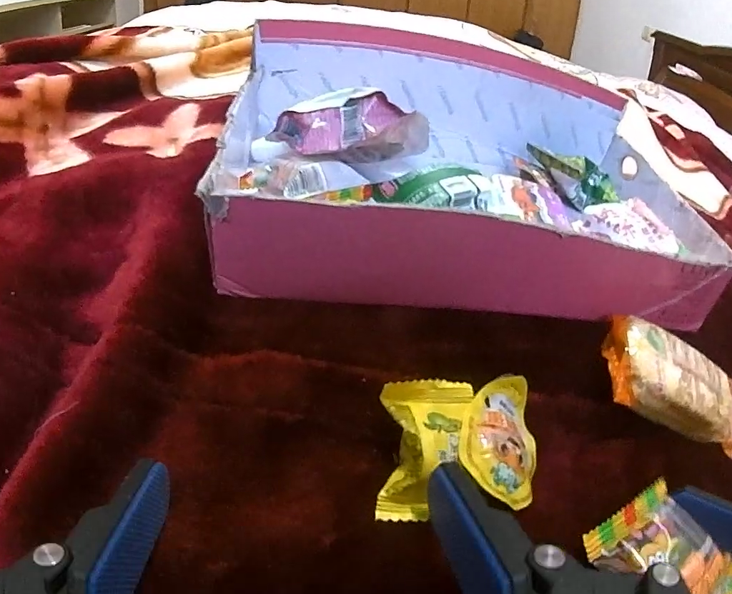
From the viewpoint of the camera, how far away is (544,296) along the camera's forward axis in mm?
179

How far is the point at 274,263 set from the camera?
0.518ft

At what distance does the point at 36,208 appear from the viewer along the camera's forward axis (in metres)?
0.169

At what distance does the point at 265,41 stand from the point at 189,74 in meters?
0.239

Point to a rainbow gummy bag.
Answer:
(663,542)

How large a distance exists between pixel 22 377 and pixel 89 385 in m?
0.034

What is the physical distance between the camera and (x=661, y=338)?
0.169 m

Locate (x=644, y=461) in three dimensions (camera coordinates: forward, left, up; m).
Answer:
(0.149, -0.121, -0.063)

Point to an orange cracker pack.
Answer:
(672, 377)

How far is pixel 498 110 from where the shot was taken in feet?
0.937

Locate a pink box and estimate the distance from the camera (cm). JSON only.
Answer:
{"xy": [457, 285], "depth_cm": 17.2}

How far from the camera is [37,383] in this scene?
12.0 cm

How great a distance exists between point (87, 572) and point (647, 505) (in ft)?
0.513

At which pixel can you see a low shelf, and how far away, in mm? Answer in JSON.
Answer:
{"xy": [28, 28], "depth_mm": 1005}

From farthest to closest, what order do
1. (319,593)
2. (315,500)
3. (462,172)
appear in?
1. (462,172)
2. (315,500)
3. (319,593)

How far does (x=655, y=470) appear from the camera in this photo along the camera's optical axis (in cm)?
14.6

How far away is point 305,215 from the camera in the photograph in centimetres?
14.4

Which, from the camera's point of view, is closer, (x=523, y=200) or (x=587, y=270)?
(x=587, y=270)

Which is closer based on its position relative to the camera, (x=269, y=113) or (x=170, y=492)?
(x=170, y=492)

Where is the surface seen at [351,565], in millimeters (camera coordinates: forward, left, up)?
(103, 2, -72)

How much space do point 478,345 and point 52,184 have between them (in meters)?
0.230
